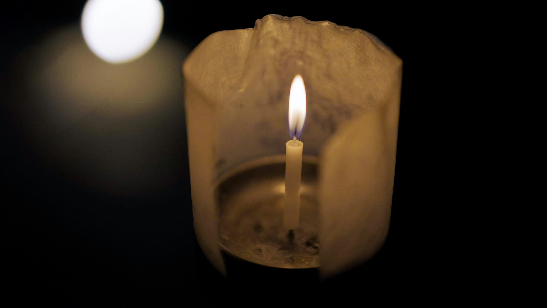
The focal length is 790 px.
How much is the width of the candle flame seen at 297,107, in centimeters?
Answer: 0.5 centimeters
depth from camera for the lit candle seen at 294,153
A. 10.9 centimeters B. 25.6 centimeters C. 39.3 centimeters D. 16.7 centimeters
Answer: B
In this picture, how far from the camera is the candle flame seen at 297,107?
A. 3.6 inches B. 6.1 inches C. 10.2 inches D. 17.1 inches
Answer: C
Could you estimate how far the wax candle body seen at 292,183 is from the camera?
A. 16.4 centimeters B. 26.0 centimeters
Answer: B
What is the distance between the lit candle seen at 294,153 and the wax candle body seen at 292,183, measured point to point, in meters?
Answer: 0.011 meters
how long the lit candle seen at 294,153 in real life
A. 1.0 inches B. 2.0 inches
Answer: B
